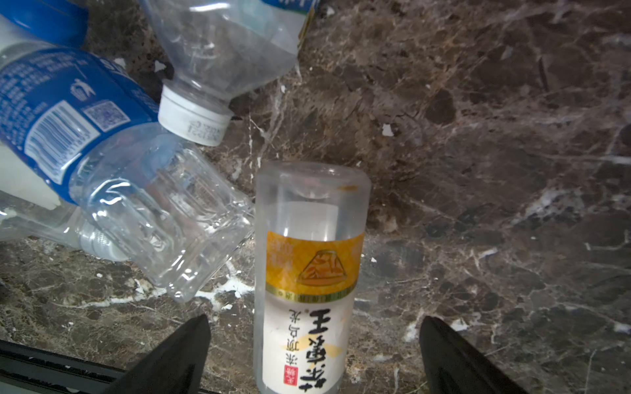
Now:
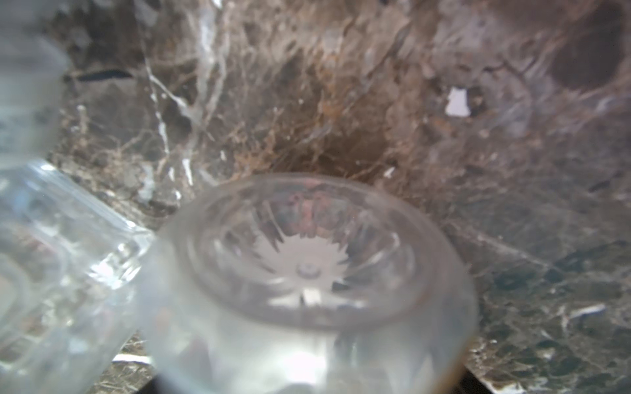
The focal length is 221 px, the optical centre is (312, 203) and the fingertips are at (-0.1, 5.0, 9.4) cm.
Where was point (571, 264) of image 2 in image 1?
[467, 218]
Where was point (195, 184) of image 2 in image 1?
[261, 170]
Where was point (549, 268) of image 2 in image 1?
[455, 221]
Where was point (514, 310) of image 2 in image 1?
[442, 252]
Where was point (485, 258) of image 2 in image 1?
[417, 214]
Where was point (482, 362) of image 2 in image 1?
[432, 297]
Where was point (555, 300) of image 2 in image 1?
[465, 245]
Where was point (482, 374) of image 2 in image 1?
[435, 309]
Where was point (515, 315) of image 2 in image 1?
[444, 256]
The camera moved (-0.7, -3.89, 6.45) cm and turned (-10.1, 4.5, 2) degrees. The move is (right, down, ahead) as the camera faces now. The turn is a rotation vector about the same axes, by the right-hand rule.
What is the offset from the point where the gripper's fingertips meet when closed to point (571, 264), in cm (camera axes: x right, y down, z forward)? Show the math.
Same point in image 1: (467, 218)
Lens distortion: small
Without the rotation = (467, 218) rotated by (10.1, -4.5, -2) degrees = (443, 174)
Parallax in x = 443 − 571 = -128 px
Pixels from centre = 443 − 312 = 131 px
Depth = (focal length × move right − pixels from centre × move ahead) / parallax = (221 × (-0.7) − 131 × 6.45) / (-128) = (-154.7 − 844.95) / (-128) = -999.65 / (-128) = 7.8 cm
Right of the camera ≈ 9.2 cm
Down from the camera ≈ 2.0 cm
From the fingertips = (right, down, depth) − fingertips = (9.2, 2.0, 7.8) − (-0.1, 5.0, 9.4) = (9.3, -3.0, -1.6) cm
Between the fingers? no
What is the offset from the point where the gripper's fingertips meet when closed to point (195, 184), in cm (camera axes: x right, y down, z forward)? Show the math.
Same point in image 1: (261, 170)
Lens distortion: small
Without the rotation = (261, 170) rotated by (10.1, -4.5, -2) degrees = (238, 130)
Parallax in y = 130 − 184 = -54 px
Pixels from centre = 130 − 203 = -73 px
Depth = (focal length × move down − pixels from centre × move ahead) / parallax = (221 × (-3.89) − (-73) × 6.45) / (-54) = (-859.69 − (-470.85)) / (-54) = -388.84 / (-54) = 7.2 cm
Right of the camera = (x − centre x) × depth / focal length = (195 − 312) × 7.2 / 221 = -3.8 cm
Down from the camera = (y − centre y) × depth / focal length = (184 − 203) × 7.2 / 221 = -0.6 cm
From the fingertips = (right, down, depth) − fingertips = (-3.8, -0.6, 7.2) − (-0.1, 5.0, 9.4) = (-3.7, -5.6, -2.2) cm
Between the fingers? no
